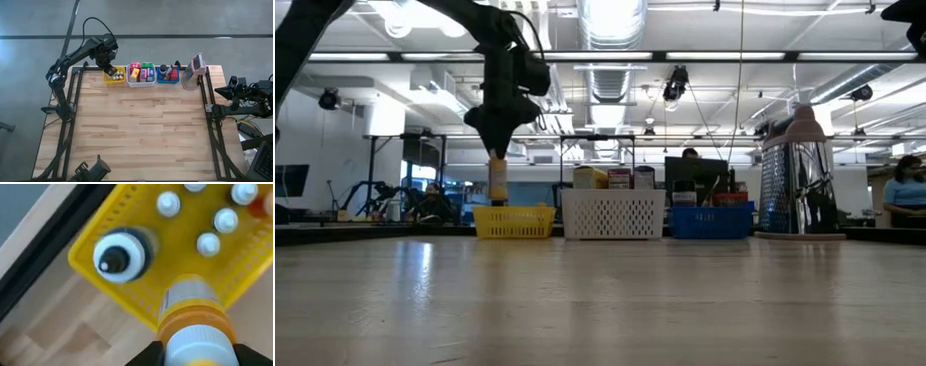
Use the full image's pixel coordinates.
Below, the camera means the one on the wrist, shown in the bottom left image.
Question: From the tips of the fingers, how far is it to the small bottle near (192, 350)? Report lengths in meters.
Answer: 0.019 m

